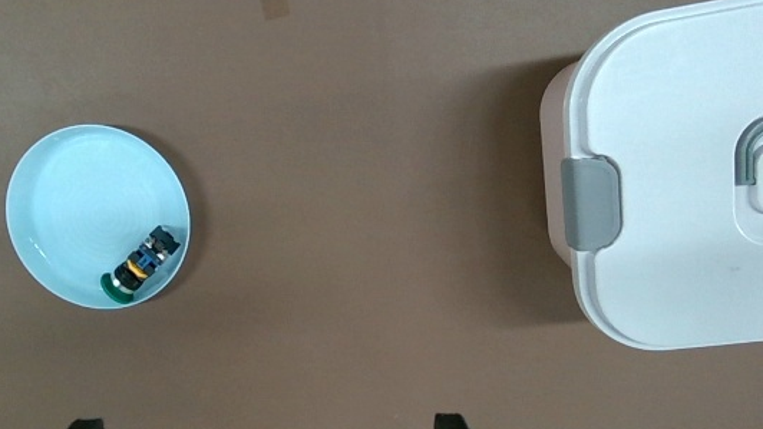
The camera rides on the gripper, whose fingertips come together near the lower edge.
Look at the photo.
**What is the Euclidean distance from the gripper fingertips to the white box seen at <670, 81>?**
~349 millimeters

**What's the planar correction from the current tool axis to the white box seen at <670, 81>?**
right: 247 millimeters, then up: 133 millimeters

